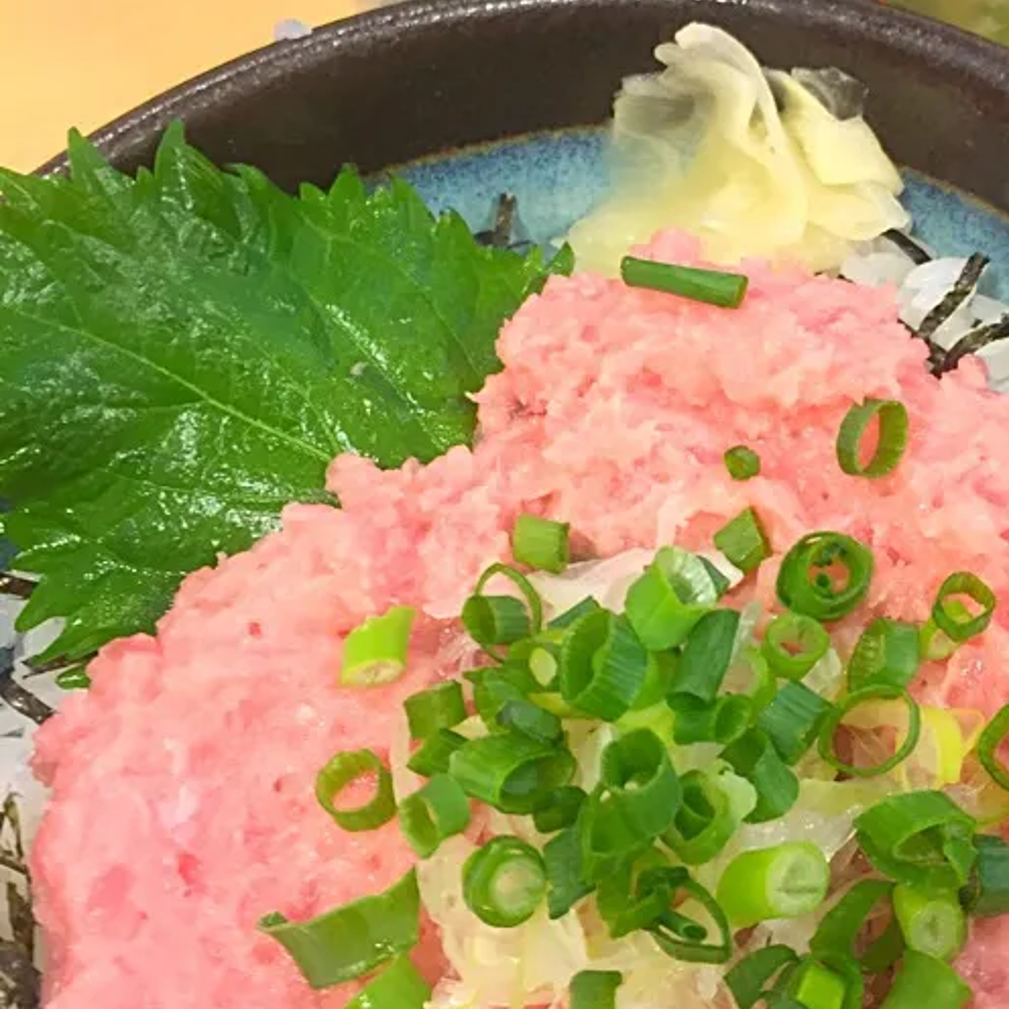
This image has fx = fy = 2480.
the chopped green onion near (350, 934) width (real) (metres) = 0.008
